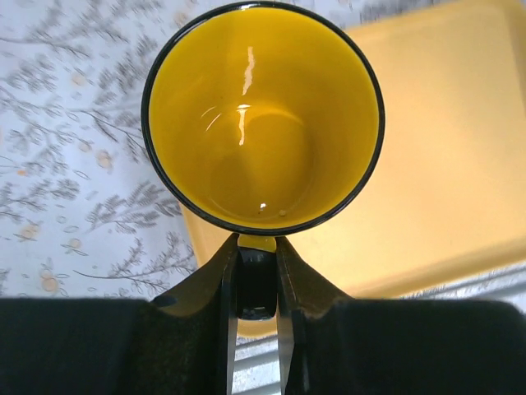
What is the depth value of the yellow cup? -> 0.175 meters
How wide is the yellow cup from the gripper's point of view? -> 0.089 meters
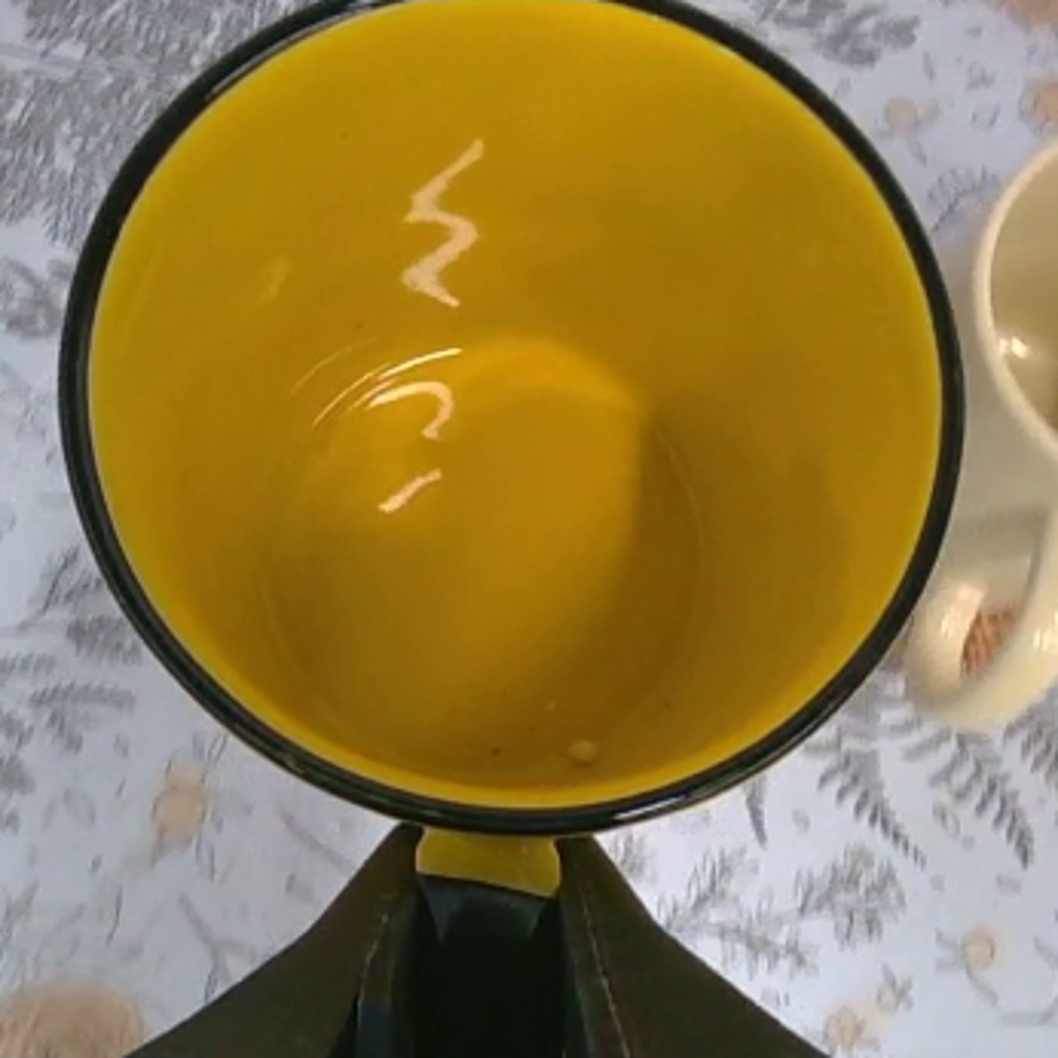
What is the depth value of the yellow cup? -> 0.172 meters
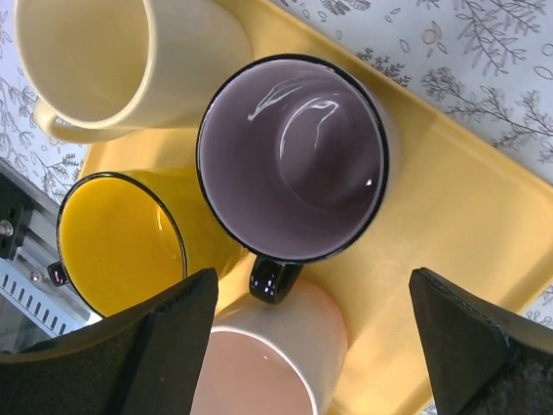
What is the depth value of the grey-purple cup? -> 0.243 meters
